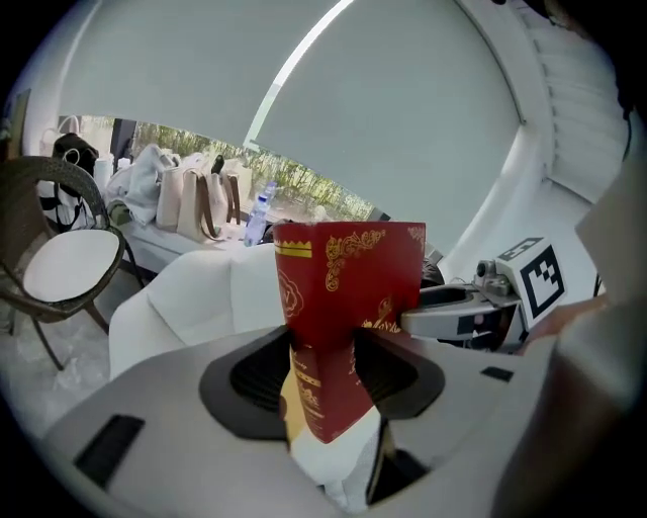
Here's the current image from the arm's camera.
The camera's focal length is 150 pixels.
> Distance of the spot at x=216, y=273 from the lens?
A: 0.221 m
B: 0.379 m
B: 0.379 m
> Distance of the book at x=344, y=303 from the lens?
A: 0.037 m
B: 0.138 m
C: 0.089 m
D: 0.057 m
C: 0.089 m
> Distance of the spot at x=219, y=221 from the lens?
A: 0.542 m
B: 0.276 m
A: 0.542 m
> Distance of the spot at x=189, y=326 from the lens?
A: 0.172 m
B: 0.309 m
B: 0.309 m
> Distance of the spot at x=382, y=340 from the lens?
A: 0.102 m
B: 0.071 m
B: 0.071 m
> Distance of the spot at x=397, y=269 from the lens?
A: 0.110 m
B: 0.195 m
A: 0.110 m
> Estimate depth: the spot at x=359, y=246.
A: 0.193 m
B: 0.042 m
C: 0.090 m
C: 0.090 m
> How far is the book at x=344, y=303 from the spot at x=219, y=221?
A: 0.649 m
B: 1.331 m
A: 0.649 m
